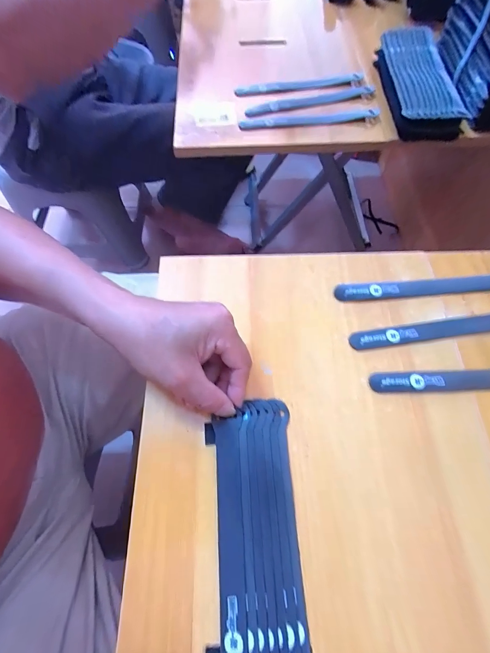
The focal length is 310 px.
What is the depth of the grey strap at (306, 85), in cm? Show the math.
Edges: (234, 92), (364, 78)
True size ≈ 20.5 cm
Apparent size = √((364 - 234)² + (92 - 78)²) = 131 px
Depth = focal length × true size / apparent size = 310 × 20.5 / 131 = 48.5 cm
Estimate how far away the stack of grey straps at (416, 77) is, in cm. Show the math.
Edges: (401, 27), (440, 141)
True size ≈ 17.9 cm
Apparent size = √((440 - 401)² + (141 - 27)²) = 120 px
Depth = focal length × true size / apparent size = 310 × 17.9 / 120 = 46.2 cm
